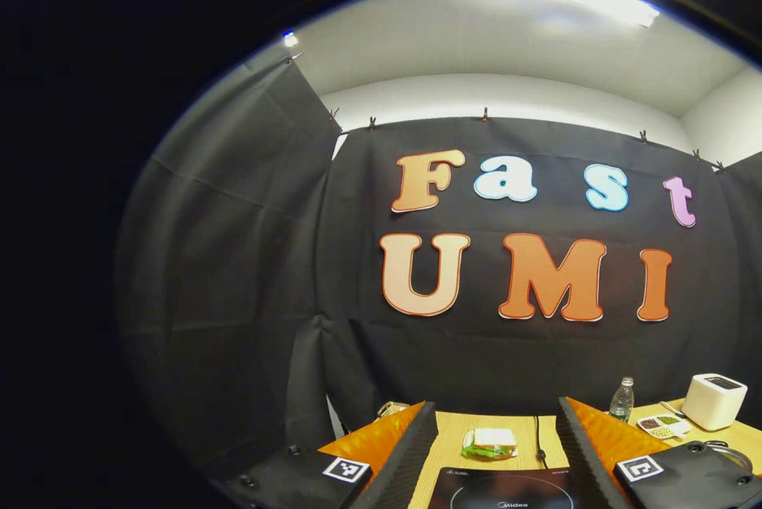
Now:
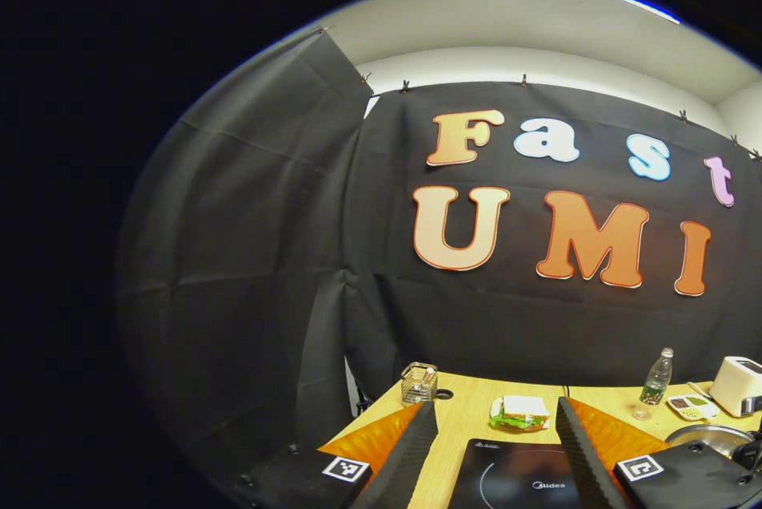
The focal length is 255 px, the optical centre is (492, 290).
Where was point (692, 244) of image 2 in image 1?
[653, 270]
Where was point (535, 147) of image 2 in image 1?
[494, 188]
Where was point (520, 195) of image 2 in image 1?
[480, 240]
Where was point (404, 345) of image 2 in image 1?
[381, 385]
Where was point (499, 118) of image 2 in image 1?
[460, 158]
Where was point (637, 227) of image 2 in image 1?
[595, 262]
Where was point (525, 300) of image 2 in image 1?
[490, 340]
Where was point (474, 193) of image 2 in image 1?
[436, 240]
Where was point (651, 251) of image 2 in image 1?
[611, 283]
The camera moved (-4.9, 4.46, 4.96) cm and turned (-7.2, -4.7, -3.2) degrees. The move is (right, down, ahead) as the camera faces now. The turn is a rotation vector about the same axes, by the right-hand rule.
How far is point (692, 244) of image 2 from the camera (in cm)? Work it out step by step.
Match in image 1: (653, 270)
Lens distortion: too large to triangulate
Depth ≈ 70.4 cm
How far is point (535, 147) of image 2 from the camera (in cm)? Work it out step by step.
Match in image 1: (494, 188)
Lens distortion: too large to triangulate
Depth ≈ 73.9 cm
